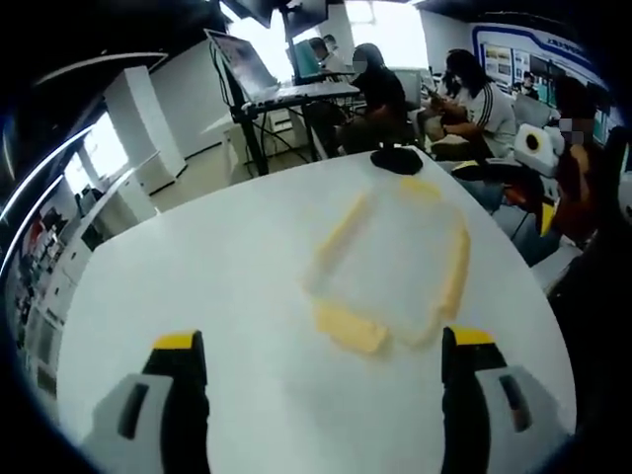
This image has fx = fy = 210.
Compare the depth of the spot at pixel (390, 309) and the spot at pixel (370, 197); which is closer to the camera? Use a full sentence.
Between the spot at pixel (390, 309) and the spot at pixel (370, 197), the lens is nearest to the spot at pixel (390, 309).
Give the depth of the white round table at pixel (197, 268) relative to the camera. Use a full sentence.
The camera is separated from the white round table at pixel (197, 268) by 27.3 cm.
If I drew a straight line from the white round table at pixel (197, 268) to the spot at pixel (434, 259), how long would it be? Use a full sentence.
The estimated distance from the spot at pixel (434, 259) to the white round table at pixel (197, 268) is 32.1 cm.
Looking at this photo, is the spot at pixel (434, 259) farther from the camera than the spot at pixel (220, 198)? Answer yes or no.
No.
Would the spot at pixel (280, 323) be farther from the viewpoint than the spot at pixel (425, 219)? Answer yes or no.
No.
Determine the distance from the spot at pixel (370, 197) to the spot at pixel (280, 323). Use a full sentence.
Going straight from the spot at pixel (370, 197) to the spot at pixel (280, 323) covers 22.0 cm.
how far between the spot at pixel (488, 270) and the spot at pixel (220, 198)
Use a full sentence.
The spot at pixel (488, 270) and the spot at pixel (220, 198) are 48.5 cm apart.
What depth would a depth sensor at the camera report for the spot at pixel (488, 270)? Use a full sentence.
The spot at pixel (488, 270) lies at roughly 17.9 cm from the camera.
